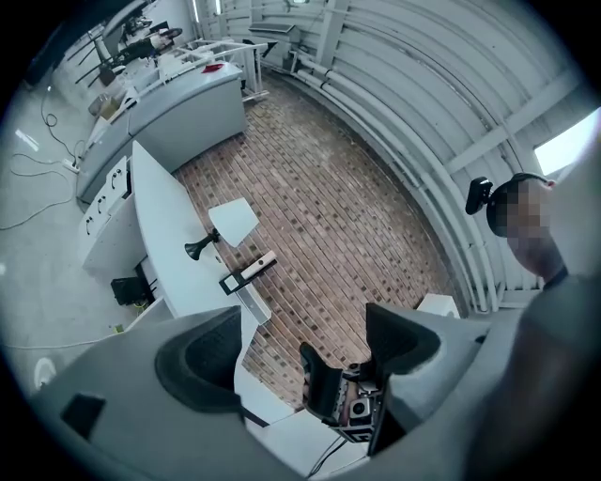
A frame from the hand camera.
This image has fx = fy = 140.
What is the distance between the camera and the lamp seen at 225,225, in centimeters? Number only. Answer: 54.6
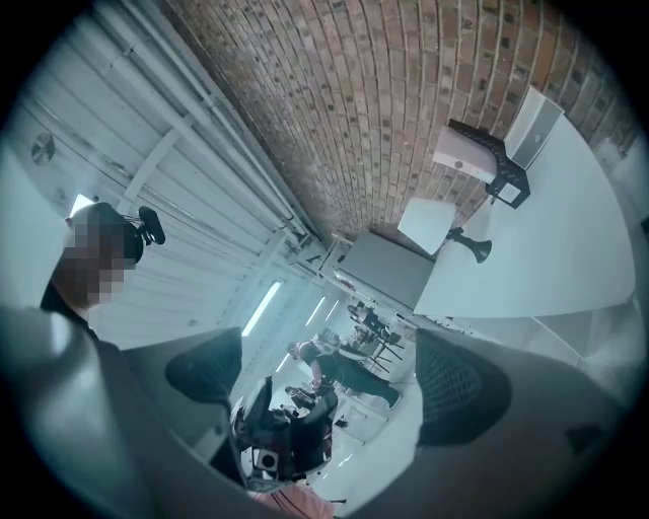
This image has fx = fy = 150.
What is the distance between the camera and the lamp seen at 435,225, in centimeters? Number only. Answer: 44.9
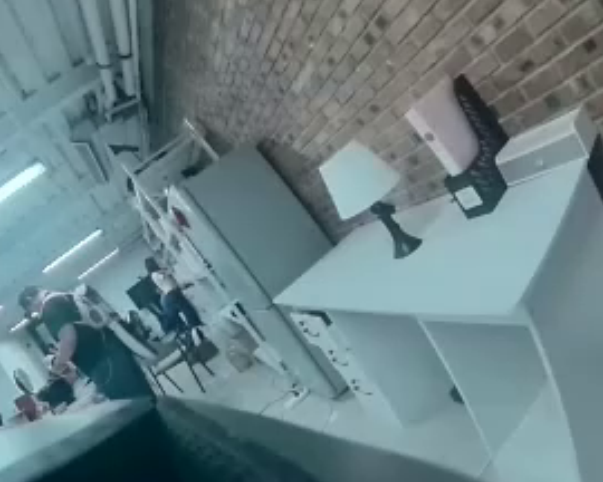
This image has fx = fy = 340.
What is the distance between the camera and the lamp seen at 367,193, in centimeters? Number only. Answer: 98.3
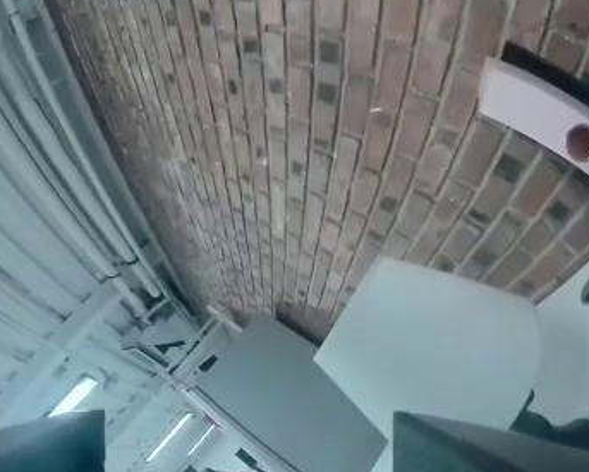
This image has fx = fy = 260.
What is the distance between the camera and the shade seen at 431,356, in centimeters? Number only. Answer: 19.9
